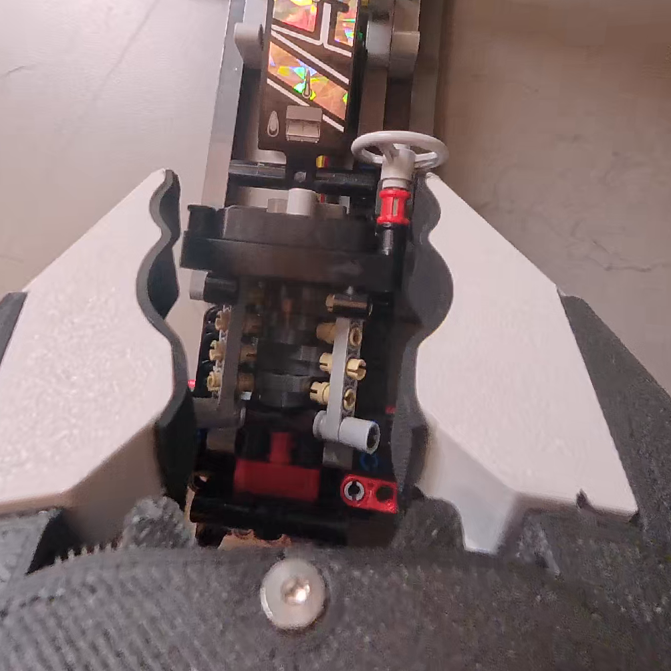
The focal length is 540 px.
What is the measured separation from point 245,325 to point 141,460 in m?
0.07

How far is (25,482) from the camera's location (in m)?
0.07

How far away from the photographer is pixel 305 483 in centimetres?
14.8

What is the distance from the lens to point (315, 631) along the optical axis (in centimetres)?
5.5

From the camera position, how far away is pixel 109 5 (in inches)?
6.92

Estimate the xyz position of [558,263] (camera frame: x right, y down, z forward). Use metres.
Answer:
(0.071, -0.025, 0.177)

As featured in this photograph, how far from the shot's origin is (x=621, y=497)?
0.07 meters

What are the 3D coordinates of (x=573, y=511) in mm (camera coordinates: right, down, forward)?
(26, 19, 69)

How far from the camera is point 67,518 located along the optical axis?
6.5 centimetres

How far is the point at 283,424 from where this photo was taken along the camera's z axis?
0.15 m

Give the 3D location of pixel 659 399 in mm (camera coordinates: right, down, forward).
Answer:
(44, 7, 81)

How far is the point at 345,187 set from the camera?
0.14m

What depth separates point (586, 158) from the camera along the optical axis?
175 millimetres
